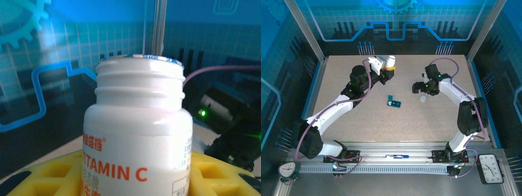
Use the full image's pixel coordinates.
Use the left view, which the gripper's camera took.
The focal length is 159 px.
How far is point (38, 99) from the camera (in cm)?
46.0
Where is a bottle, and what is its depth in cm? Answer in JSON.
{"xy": [138, 135], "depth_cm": 4.7}
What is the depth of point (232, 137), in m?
0.25
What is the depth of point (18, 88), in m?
0.41
